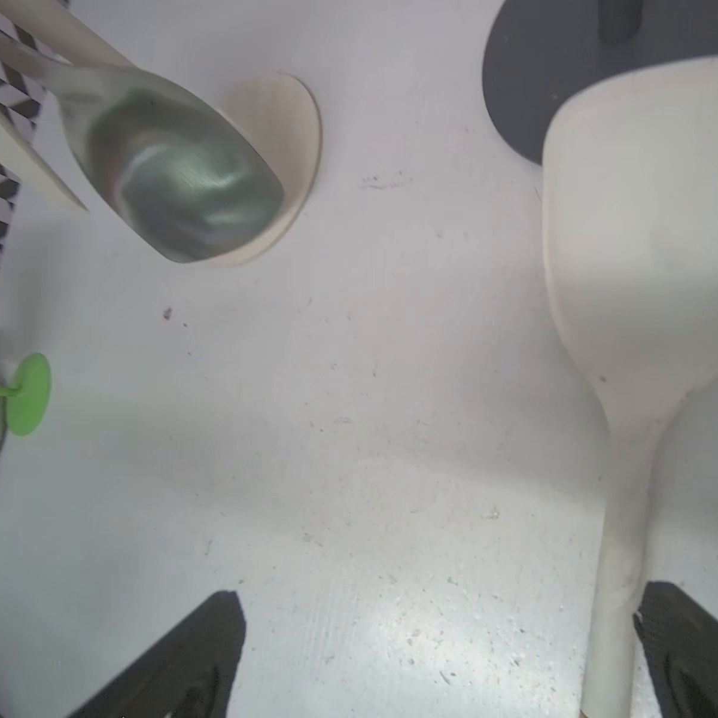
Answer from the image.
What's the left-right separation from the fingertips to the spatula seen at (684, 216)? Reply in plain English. The sideways correction needed to align the end effector with the spatula seen at (684, 216) is 105 millimetres to the right.
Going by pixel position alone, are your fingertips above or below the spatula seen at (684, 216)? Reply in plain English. In the photo, the fingertips are below the spatula seen at (684, 216).
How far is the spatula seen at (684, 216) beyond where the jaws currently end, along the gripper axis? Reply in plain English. In the pointing direction, the distance still to close between the jaws and the spatula seen at (684, 216) is 108 millimetres.
